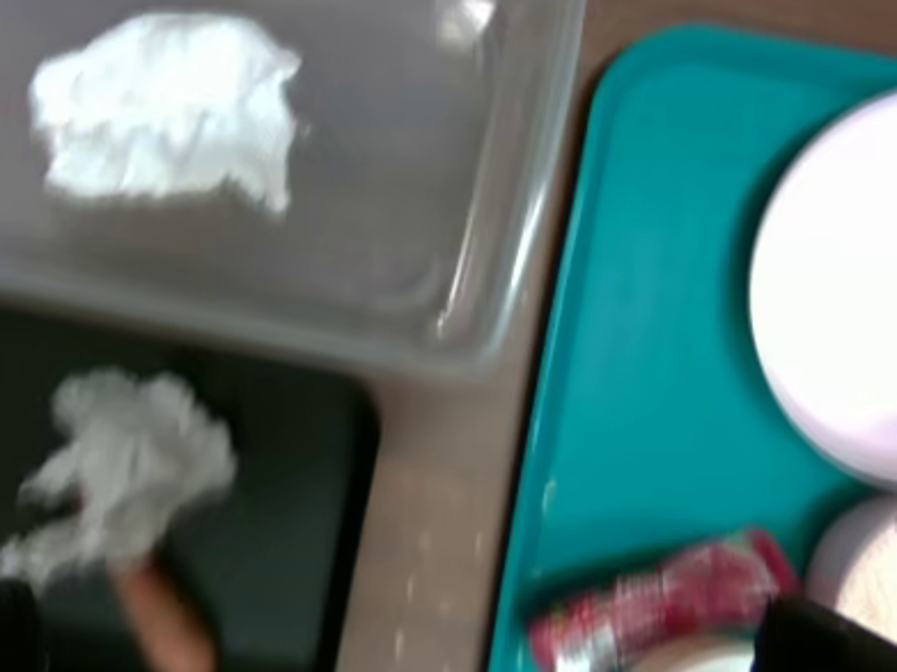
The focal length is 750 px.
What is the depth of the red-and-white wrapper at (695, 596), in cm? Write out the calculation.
True span ≈ 13.1 cm
Endpoints: (538, 664), (785, 559)
Span in the image = √((785 − 538)² + (664 − 559)²) = 268 px
Distance from the camera = focal length × true span / span in the image = 750 × 13.1 / 268 = 36.7 cm
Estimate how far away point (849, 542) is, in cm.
35.6
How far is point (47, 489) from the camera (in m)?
0.362
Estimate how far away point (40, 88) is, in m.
0.342
